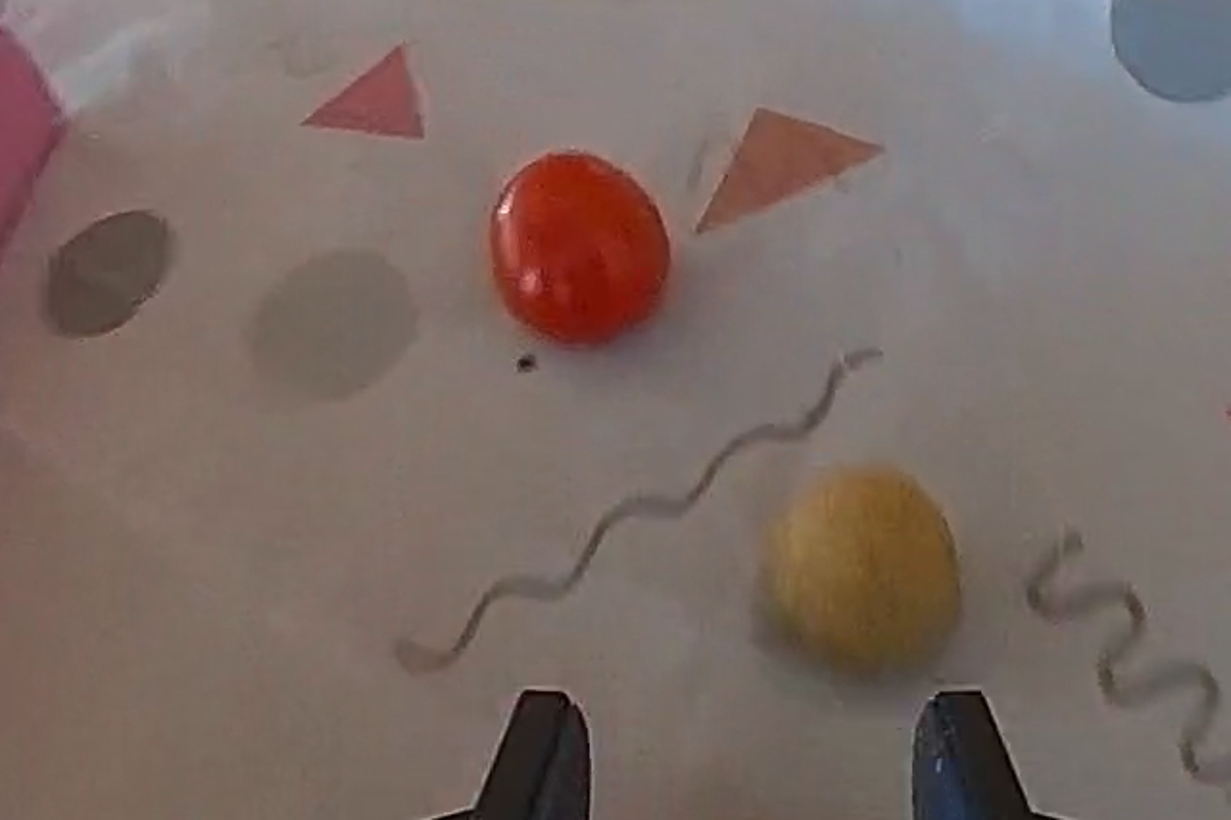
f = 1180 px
Sweeping your eyes across from the right edge, would the small yellow fruit at (x=865, y=590) be seen after or before the midpoint? Answer: before
Along the image's horizontal, which way should someone push the small red tomato at (x=577, y=242) to move it toward the small yellow fruit at (x=865, y=590), left or right? Answer: right
